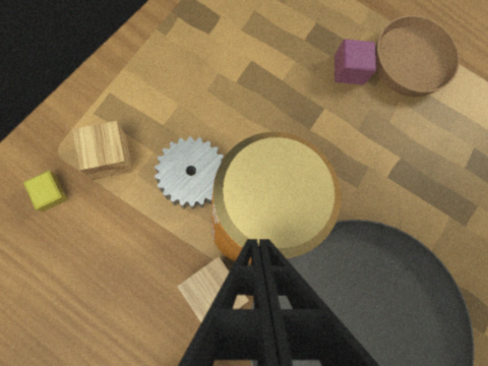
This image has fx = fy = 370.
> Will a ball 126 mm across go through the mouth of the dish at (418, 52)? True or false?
False
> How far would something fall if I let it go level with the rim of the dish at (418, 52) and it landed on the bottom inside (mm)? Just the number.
11
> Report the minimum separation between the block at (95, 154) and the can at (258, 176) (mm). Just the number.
68
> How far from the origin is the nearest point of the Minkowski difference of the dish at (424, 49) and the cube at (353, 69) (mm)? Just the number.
7
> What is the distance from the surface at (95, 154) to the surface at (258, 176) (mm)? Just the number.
148
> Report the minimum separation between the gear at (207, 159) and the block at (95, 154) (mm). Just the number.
19
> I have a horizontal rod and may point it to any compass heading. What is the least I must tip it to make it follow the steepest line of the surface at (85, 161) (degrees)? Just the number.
0
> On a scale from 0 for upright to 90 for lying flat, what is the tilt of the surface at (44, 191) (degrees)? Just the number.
90
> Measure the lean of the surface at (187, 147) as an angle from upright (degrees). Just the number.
90
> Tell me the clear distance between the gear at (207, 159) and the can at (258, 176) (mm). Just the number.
4
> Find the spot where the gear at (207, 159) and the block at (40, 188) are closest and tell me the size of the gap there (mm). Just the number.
65
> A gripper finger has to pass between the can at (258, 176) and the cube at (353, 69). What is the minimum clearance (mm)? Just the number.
115
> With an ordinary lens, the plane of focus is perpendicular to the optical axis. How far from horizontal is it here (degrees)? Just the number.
14
